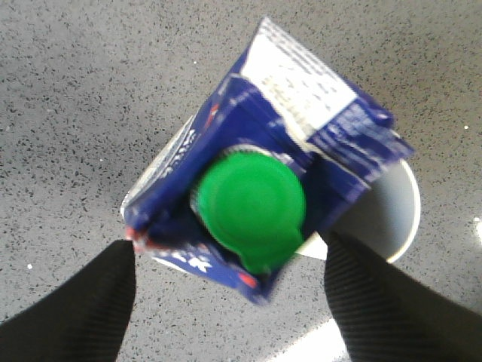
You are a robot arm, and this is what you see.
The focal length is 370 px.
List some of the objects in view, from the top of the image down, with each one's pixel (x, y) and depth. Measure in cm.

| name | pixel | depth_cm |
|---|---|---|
| blue and white packet | [279, 99] | 11.3 |
| green bottle cap | [253, 204] | 10.8 |
| white cup | [386, 219] | 26.2 |

